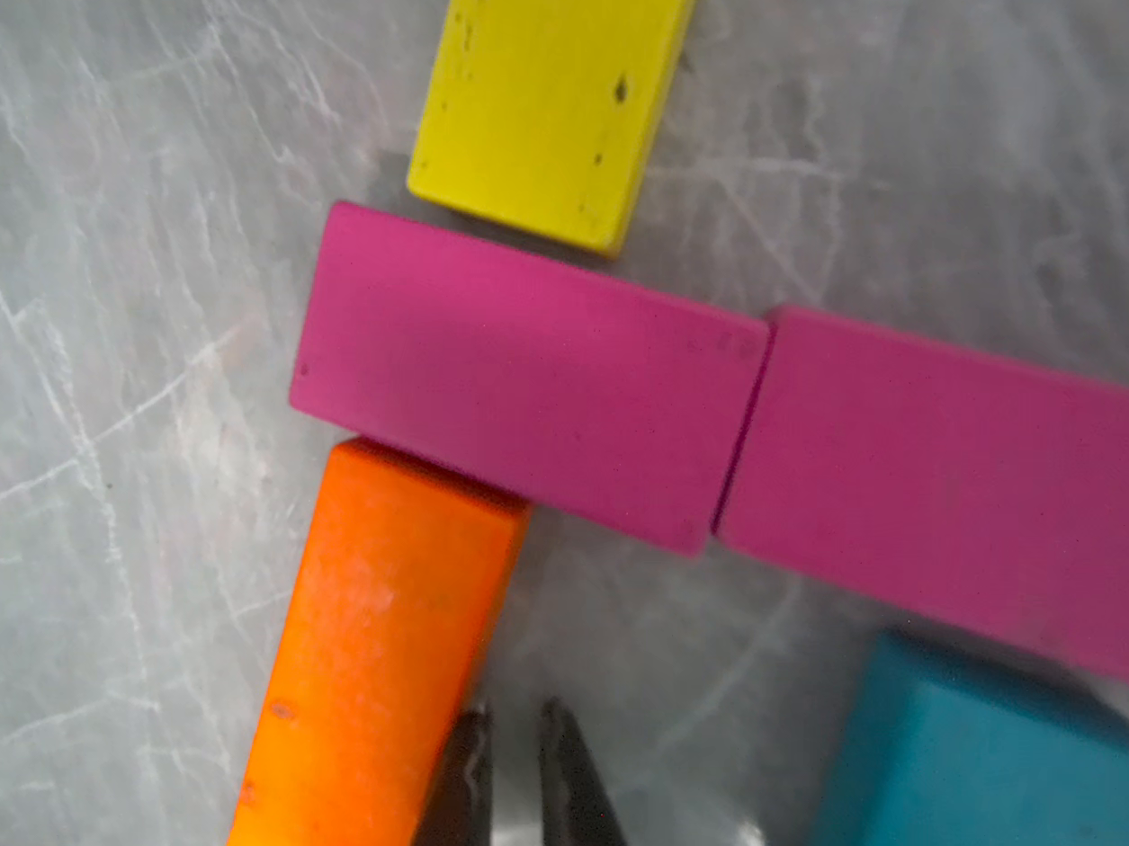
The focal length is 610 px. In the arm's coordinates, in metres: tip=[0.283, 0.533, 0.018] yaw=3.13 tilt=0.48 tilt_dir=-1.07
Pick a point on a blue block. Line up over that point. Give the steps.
Blue block: pixel (981, 807)
Spot straight below the gripper: (499, 737)
Error right in the image ≈ 0.060 m
Error up in the image ≈ 0.009 m, after correcting for the viewing angle (in raw pixels, the point is below the landing spot)
Image right, in the arm's axes = (cos(yaw), sin(yaw)) = (cos(3.13), sin(3.13)) = (-1.000, 0.012)
Image up, in the arm's axes = (-sin(yaw), cos(yaw)) = (-0.012, -1.000)
Move = error right · image right + error up · image up = 0.060 · (-1.000, 0.012) + 0.009 · (-0.012, -1.000) = (-0.060, -0.008) m
Goal = tip + move = (0.283, 0.533) + (-0.060, -0.008) = (0.223, 0.525) m
Length of the move = √((-0.060)² + (-0.008)²) = 0.061 m
Lined up already (within 0.02 m)? 0.061 ≥ 0.02, so no
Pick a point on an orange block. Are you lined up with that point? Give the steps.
Orange block: pixel (374, 695)
Spot straight below the gripper: (499, 737)
Error right in the image ≈ -0.015 m
Error up in the image ≈ 0.012 m
Image right, in the arm's axes = (cos(yaw), sin(yaw)) = (cos(3.13), sin(3.13)) = (-1.000, 0.012)
Image up, in the arm's axes = (-sin(yaw), cos(yaw)) = (-0.012, -1.000)
Move = error right · image right + error up · image up = -0.015 · (-1.000, 0.012) + 0.012 · (-0.012, -1.000) = (0.015, -0.012) m
Goal = tip + move = (0.283, 0.533) + (0.015, -0.012) = (0.298, 0.521) m
Length of the move = √(0.015² + (-0.012)²) = 0.019 m
Lined up (within 0.02 m)? 0.019 < 0.02, so yes
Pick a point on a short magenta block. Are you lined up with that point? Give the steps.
Short magenta block: pixel (523, 380)
Spot straight below the gripper: (499, 737)
Error right in the image ≈ 0.007 m
Error up in the image ≈ 0.054 m
Image right, in the arm's axes = (cos(yaw), sin(yaw)) = (cos(3.13), sin(3.13)) = (-1.000, 0.012)
Image up, in the arm's axes = (-sin(yaw), cos(yaw)) = (-0.012, -1.000)
Move = error right · image right + error up · image up = 0.007 · (-1.000, 0.012) + 0.054 · (-0.012, -1.000) = (-0.008, -0.054) m
Goal = tip + move = (0.283, 0.533) + (-0.008, -0.054) = (0.275, 0.479) m
Length of the move = √((-0.008)² + (-0.054)²) = 0.055 m
Lined up (within 0.02 m)? 0.055 ≥ 0.02, so no
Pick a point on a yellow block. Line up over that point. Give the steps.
Yellow block: pixel (563, 52)
Spot straight below the gripper: (499, 737)
Error right in the image ≈ 0.012 m
Error up in the image ≈ 0.092 m
Image right, in the arm's axes = (cos(yaw), sin(yaw)) = (cos(3.13), sin(3.13)) = (-1.000, 0.012)
Image up, in the arm's axes = (-sin(yaw), cos(yaw)) = (-0.012, -1.000)
Move = error right · image right + error up · image up = 0.012 · (-1.000, 0.012) + 0.092 · (-0.012, -1.000) = (-0.013, -0.092) m
Goal = tip + move = (0.283, 0.533) + (-0.013, -0.092) = (0.270, 0.441) m
Length of the move = √((-0.013)² + (-0.092)²) = 0.093 m
Lined up already (within 0.02 m)? 0.093 ≥ 0.02, so no
